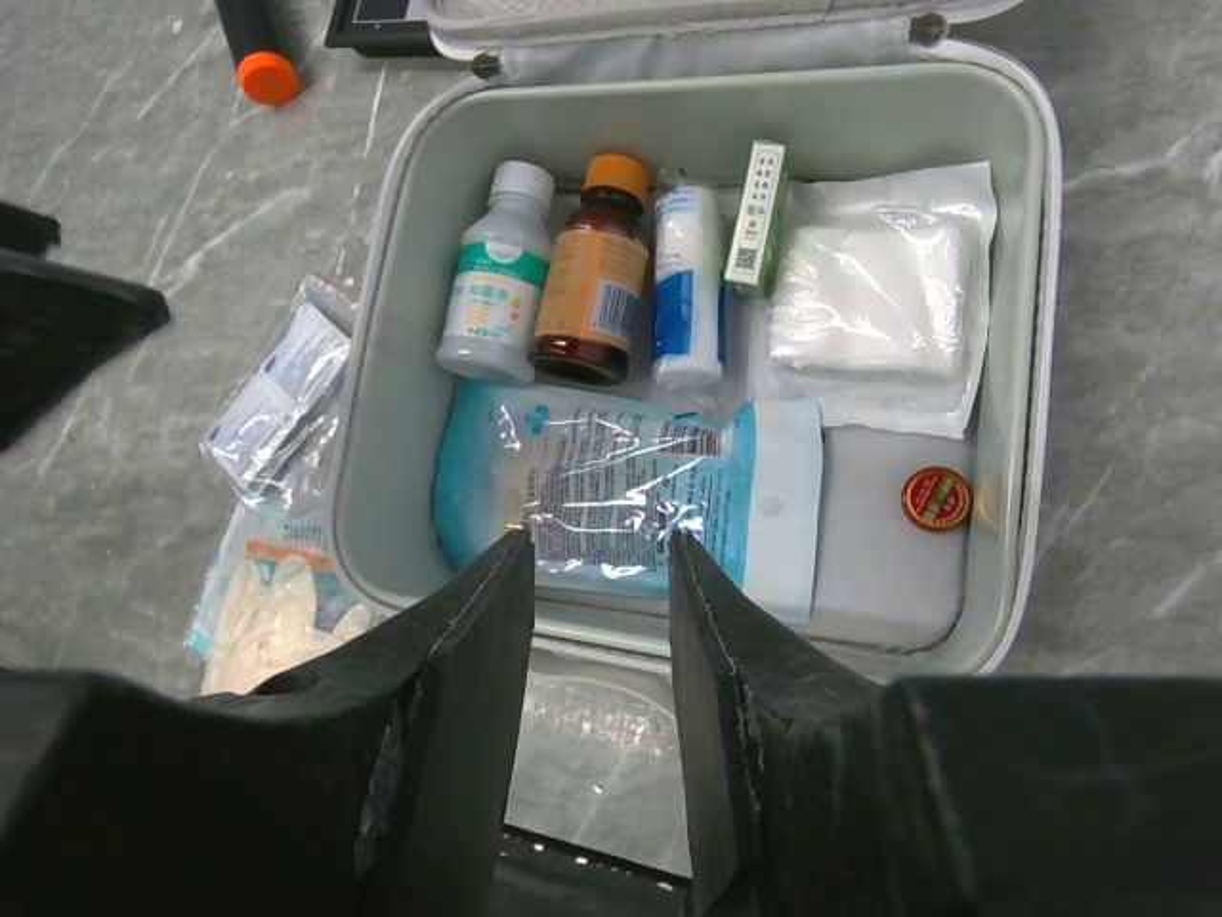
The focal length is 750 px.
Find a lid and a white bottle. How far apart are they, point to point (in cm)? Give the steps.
Lid: at (516, 176), depth ≈ 34.6 cm
White bottle: at (506, 247), depth ≈ 33.5 cm
Offset across the image ≈ 3.6 cm
Depth offset = 34.6 - 33.5 = 1.1 cm
Total distance = √(offset across the image² + depth offset²) = √(3.6² + 1.1²) = 3.8 cm
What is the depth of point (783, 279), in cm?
31.7
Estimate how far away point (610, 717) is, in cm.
33.5
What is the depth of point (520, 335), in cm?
33.6
